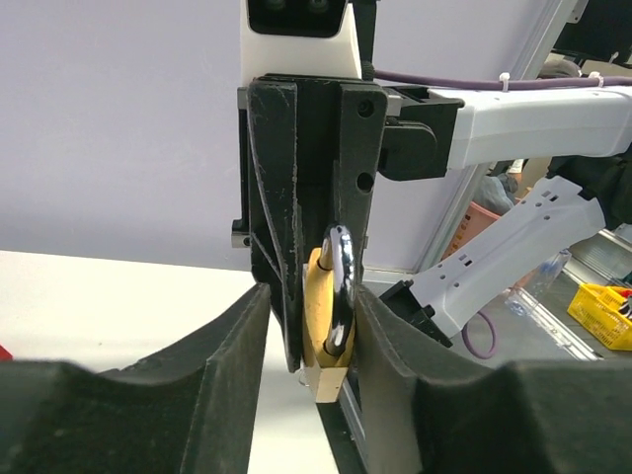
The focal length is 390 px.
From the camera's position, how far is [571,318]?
285.1cm

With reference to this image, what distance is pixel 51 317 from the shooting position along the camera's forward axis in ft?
1.45

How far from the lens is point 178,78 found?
521 mm

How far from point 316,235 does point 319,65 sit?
8.3 cm

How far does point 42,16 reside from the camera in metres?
0.44

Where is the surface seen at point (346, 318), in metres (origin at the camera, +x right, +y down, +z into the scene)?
(0.008, 0.022, 0.111)

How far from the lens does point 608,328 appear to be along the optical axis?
2.63m

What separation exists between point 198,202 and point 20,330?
0.29m

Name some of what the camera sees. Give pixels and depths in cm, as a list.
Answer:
- padlock (326, 320): 12.4 cm

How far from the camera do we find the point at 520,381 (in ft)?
0.12

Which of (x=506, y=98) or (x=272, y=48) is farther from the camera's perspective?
(x=506, y=98)

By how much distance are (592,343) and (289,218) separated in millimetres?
3215

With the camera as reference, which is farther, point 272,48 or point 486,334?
point 486,334

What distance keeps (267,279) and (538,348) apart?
26.63 inches

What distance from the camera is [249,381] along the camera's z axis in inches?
4.46

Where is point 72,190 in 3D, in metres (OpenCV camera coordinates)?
(-0.356, -0.076, 0.552)

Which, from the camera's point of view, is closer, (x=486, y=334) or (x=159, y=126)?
(x=159, y=126)

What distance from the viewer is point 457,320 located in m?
0.40
